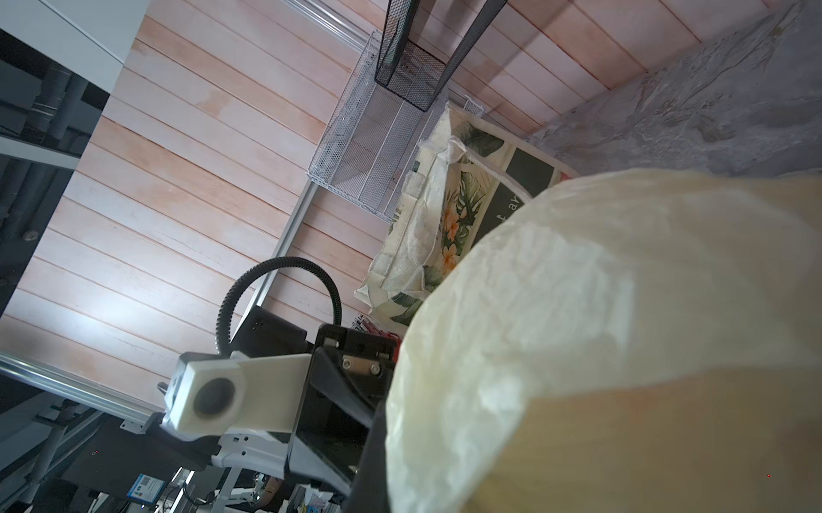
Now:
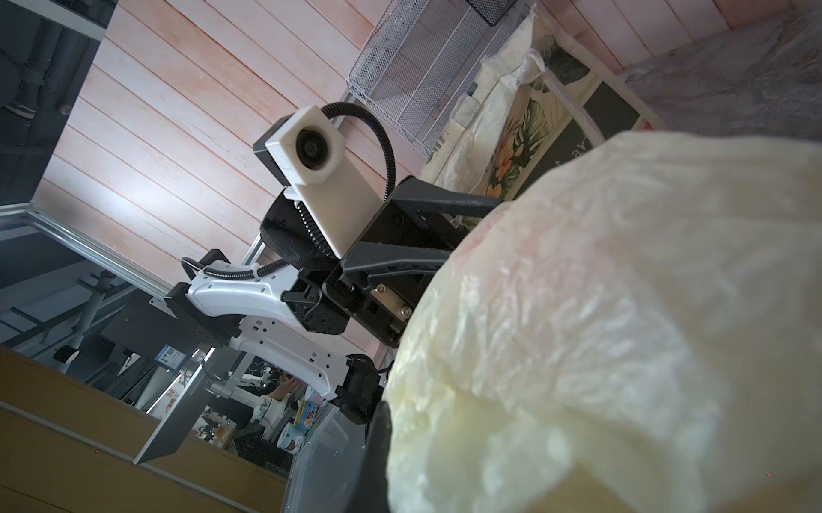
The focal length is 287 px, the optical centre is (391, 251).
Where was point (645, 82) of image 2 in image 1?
[558, 135]
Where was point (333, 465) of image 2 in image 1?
out of view
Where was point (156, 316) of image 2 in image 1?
[127, 443]
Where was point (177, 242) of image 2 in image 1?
[150, 353]
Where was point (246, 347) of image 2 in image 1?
[230, 462]
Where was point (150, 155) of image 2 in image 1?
[120, 270]
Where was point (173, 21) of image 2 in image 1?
[142, 147]
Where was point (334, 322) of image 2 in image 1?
moved
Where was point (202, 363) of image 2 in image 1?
[183, 487]
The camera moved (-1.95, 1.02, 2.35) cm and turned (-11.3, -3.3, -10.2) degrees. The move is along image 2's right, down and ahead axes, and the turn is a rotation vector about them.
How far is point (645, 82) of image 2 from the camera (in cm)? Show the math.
In image 1: (558, 135)
Lens distortion: small, but non-square pixels can throw off triangulation
Estimated depth ≈ 48.9 cm
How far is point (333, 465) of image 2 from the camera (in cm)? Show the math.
In image 1: out of view, so can't triangulate
Estimated depth ≈ 68.0 cm
